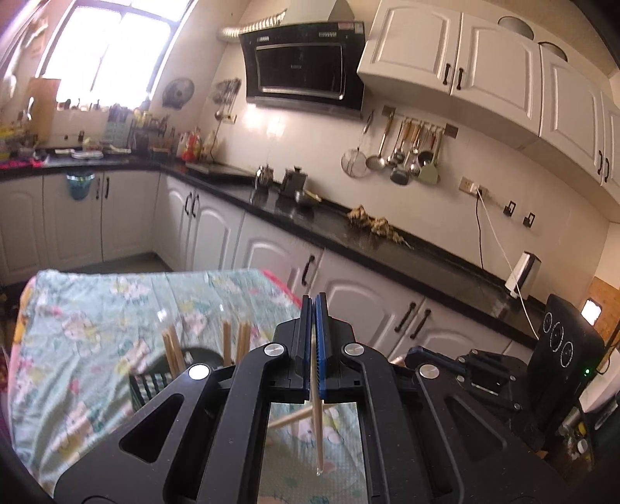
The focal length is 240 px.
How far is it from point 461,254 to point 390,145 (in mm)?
706

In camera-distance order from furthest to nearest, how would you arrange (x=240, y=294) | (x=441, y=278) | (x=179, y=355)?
1. (x=441, y=278)
2. (x=240, y=294)
3. (x=179, y=355)

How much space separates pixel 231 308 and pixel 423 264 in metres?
0.724

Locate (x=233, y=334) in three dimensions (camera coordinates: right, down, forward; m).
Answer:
(-0.170, 0.196, 0.491)

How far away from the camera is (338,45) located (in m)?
0.913

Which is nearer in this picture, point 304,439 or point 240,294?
point 304,439

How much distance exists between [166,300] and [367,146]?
1.219 metres

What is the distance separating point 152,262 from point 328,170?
1.341 m

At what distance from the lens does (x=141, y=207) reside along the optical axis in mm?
1261

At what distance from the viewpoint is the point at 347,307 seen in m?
0.842

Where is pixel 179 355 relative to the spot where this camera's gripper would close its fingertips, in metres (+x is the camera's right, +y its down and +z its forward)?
(-0.150, 0.091, 0.097)

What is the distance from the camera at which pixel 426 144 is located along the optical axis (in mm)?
1075

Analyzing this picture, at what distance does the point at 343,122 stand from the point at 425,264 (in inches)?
36.83

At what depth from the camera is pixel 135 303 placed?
0.444 metres

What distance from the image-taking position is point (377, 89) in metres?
1.037

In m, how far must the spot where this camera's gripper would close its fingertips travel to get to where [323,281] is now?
0.747

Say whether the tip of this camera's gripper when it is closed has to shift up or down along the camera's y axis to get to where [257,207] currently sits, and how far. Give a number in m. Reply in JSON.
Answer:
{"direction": "up", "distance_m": 0.193}

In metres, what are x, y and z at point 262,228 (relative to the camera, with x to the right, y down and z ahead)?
(-0.191, -0.075, 0.963)

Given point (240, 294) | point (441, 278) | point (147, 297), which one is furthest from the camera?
point (441, 278)

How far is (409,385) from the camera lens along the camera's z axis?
6.7 centimetres

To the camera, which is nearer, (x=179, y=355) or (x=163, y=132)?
(x=179, y=355)

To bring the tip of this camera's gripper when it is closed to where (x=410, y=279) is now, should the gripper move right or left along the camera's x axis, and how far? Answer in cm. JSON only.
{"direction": "right", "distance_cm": 31.6}

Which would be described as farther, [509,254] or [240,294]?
[509,254]

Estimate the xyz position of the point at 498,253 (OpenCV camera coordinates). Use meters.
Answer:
(1.011, 0.034, 0.987)

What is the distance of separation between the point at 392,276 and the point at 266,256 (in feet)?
1.690

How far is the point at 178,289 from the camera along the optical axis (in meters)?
0.561

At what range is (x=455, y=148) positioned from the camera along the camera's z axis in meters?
1.016
